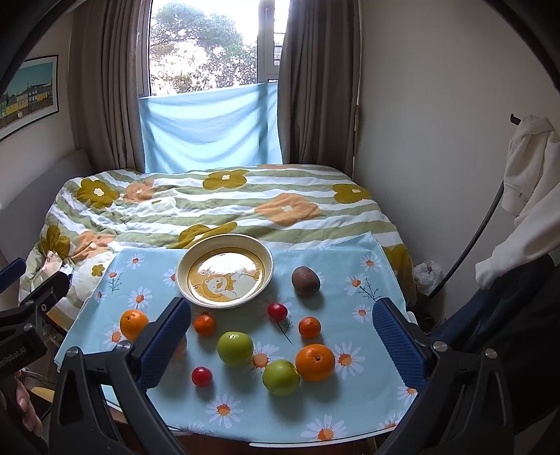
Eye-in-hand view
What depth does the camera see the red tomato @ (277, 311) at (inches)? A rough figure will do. 14 inches
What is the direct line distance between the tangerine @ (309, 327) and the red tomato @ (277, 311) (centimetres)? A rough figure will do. 6 centimetres
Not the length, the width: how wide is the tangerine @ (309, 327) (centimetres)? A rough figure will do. 4 centimetres
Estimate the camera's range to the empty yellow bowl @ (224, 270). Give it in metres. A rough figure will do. 0.44 metres
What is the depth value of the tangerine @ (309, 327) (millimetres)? 317 millimetres
